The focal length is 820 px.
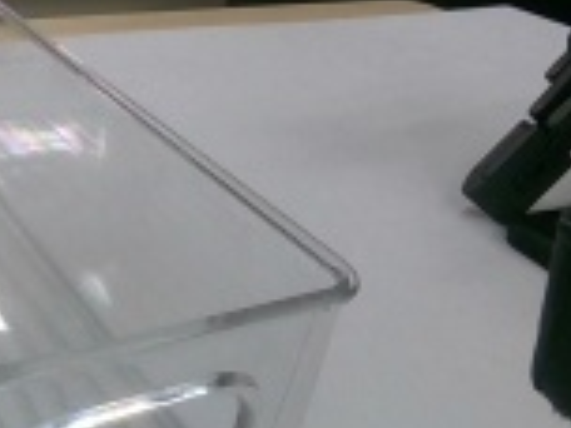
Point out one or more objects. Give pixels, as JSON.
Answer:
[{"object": "clear plastic bin", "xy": [39, 305]}]

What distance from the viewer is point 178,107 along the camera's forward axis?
1.419ft

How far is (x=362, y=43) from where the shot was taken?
1.985 ft

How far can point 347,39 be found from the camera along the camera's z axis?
0.605 metres

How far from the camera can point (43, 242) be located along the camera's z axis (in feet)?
0.924

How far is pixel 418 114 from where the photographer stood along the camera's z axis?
0.494 metres

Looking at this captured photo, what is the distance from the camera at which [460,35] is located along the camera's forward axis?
66.1cm

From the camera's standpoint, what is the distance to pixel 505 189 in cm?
37.1

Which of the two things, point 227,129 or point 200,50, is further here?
point 200,50

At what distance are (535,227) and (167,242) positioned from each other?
0.202 m

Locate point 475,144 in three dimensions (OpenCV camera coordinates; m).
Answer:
(0.095, -0.037, 0.464)

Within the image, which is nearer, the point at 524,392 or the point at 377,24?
the point at 524,392

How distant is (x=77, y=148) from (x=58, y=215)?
0.108 ft

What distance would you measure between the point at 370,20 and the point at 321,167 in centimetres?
29.0

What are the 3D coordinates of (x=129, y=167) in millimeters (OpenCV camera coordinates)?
(-43, -13, 223)

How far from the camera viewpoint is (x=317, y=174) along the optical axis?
0.391 metres

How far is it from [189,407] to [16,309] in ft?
0.222

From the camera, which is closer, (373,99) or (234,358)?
(234,358)
